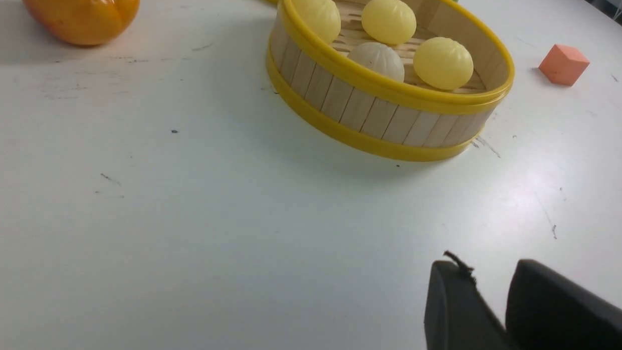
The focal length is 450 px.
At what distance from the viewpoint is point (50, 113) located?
1.015 feet

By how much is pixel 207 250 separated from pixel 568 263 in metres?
0.275

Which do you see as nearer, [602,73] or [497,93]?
[497,93]

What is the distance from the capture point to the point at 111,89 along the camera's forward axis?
34.2 centimetres

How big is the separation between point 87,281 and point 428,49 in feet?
1.094

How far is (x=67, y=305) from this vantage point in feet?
0.741

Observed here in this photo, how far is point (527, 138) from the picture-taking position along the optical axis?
466 mm

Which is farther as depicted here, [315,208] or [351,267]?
[315,208]

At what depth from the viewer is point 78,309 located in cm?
22.6

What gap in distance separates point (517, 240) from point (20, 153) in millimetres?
355

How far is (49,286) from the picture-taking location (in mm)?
230

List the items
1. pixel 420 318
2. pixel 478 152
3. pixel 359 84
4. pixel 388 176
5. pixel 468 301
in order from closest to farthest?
1. pixel 468 301
2. pixel 420 318
3. pixel 359 84
4. pixel 388 176
5. pixel 478 152

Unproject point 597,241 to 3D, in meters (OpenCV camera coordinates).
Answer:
(0.241, 0.056, 0.382)

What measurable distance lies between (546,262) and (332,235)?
17.2 cm

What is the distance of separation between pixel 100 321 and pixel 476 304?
0.644ft

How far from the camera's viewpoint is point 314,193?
0.327 meters

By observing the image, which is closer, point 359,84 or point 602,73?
point 359,84

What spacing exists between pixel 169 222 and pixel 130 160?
0.057 metres

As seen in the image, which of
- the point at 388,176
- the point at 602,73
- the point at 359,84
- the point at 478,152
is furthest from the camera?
the point at 602,73

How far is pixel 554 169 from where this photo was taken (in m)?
0.440

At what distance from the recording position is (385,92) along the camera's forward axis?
1.108ft

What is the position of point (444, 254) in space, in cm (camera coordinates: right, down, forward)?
(9.5, 5.7, 32.1)

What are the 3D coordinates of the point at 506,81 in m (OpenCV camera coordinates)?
(0.170, -0.081, 0.395)
